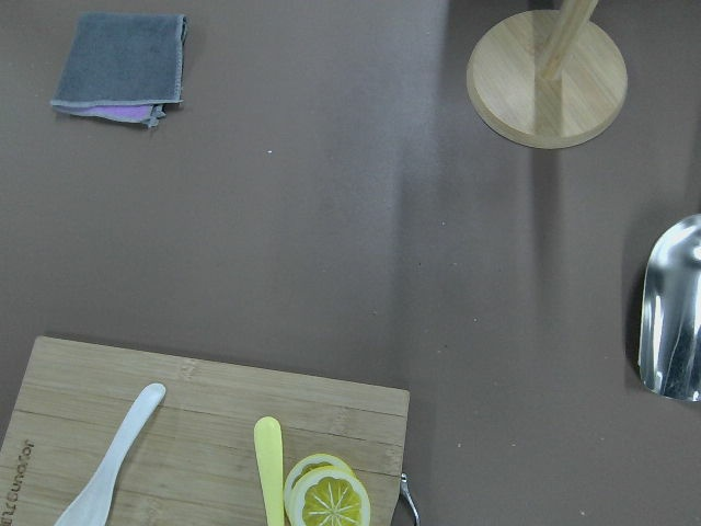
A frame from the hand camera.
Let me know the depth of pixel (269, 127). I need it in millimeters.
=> 505 mm
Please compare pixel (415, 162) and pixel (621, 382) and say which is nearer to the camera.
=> pixel (621, 382)
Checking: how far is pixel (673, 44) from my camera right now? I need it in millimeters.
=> 497 mm
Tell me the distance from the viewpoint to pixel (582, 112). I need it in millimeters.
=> 471 mm
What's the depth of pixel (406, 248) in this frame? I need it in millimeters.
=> 459 mm
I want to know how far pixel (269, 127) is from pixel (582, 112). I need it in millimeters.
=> 298 mm
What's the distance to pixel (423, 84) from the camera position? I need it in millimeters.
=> 506 mm
